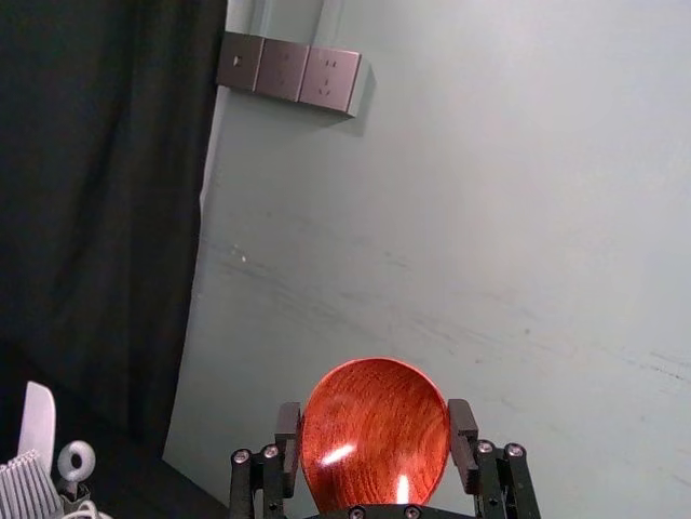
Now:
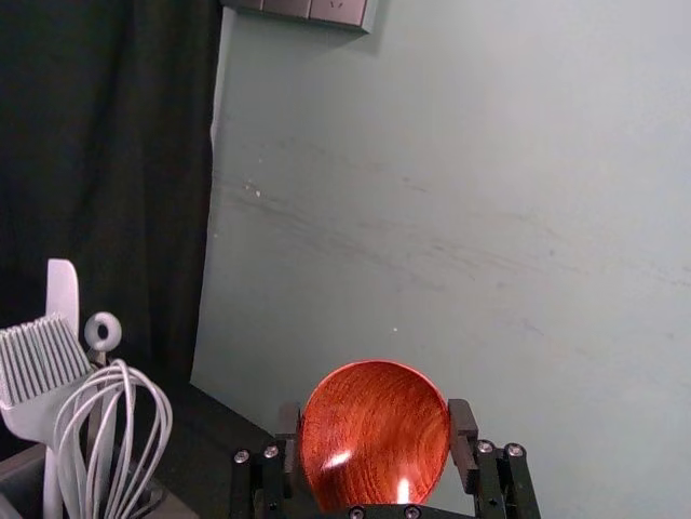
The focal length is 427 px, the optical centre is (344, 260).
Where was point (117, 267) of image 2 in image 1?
[98, 328]
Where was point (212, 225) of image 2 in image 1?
[196, 286]
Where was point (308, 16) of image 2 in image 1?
[297, 100]
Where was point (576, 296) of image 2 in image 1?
[550, 376]
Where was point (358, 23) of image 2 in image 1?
[345, 109]
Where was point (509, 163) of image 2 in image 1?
[485, 245]
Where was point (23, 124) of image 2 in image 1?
[15, 192]
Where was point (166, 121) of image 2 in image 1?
[157, 187]
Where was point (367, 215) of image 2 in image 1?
[350, 286]
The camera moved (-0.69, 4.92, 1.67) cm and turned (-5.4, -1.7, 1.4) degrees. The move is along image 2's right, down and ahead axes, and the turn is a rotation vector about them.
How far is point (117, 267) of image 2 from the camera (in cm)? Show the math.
Match in image 1: (98, 328)
Lens distortion: small
Without the rotation = (98, 328) rotated by (5.4, 1.7, -1.4) degrees = (118, 292)
Shift in y = 292 - 267 = 25 px
Pixels from centre = 292 - 260 = 32 px
Depth = (focal length * move down - pixels from centre * move ahead) / shift = (427 * 4.92 - 32 * 1.67) / 25 = (2100.84 - 53.44) / 25 = 2047.4 / 25 = 81.9 cm
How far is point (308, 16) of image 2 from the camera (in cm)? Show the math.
Match in image 1: (297, 100)
Lens distortion: small
Without the rotation = (297, 100) rotated by (5.4, 1.7, -1.4) degrees = (304, 54)
Shift in y = 54 - 16 = 38 px
Pixels from centre = 54 - 260 = -206 px
Depth = (focal length * move down - pixels from centre * move ahead) / shift = (427 * 4.92 - (-206) * 1.67) / 38 = (2100.84 - (-344.02)) / 38 = 2444.86 / 38 = 64.3 cm
